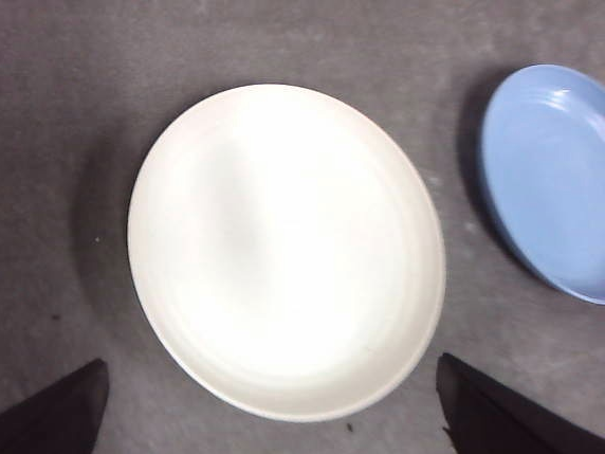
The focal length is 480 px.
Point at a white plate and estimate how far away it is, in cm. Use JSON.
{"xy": [286, 251], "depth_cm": 30.9}
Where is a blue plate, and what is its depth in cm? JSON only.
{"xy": [543, 143], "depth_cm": 40.9}
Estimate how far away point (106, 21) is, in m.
0.305
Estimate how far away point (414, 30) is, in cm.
39.5
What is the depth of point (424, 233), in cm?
33.4
